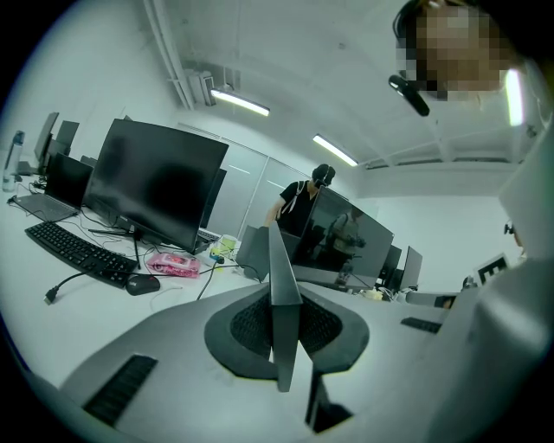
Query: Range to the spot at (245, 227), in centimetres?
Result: 302.7 centimetres
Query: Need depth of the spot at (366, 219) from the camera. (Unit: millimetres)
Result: 524 millimetres
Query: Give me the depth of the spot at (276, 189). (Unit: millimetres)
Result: 3139 millimetres
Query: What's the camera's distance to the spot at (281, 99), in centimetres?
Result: 243.9 centimetres
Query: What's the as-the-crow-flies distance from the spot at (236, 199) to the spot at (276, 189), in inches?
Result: 38.5 inches
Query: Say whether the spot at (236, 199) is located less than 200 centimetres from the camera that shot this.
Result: no
